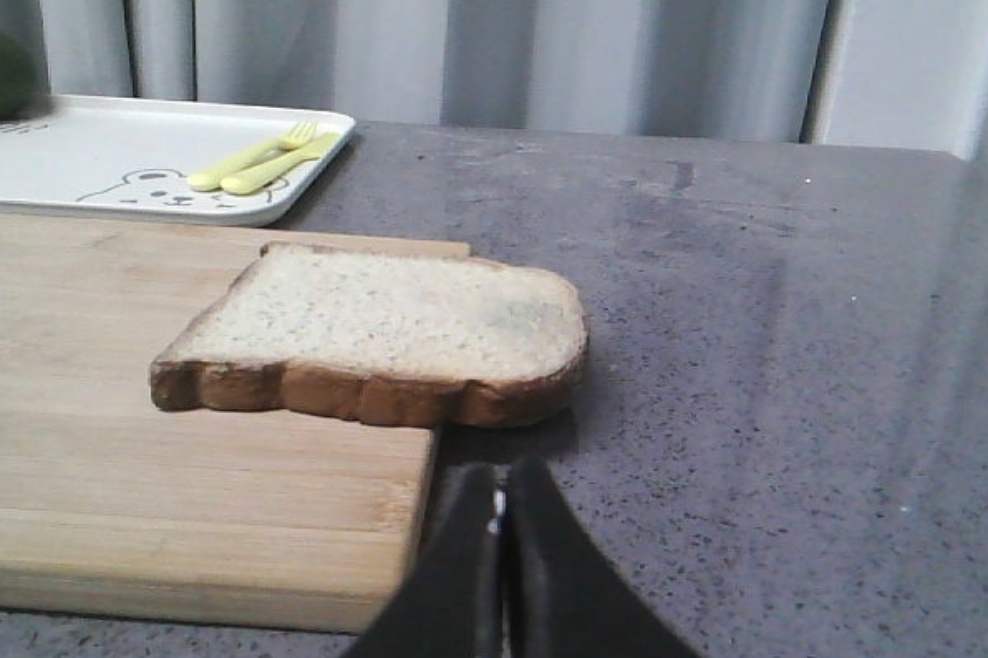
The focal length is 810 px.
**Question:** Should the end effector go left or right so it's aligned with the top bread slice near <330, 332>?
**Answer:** left

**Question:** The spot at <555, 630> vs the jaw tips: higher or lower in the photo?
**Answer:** lower

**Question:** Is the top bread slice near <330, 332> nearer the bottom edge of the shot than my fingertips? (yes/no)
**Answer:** no

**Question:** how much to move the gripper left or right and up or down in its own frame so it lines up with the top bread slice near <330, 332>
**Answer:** left: 0.063 meters, then down: 0.040 meters

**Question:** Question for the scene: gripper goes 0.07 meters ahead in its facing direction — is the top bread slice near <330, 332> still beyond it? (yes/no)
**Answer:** yes

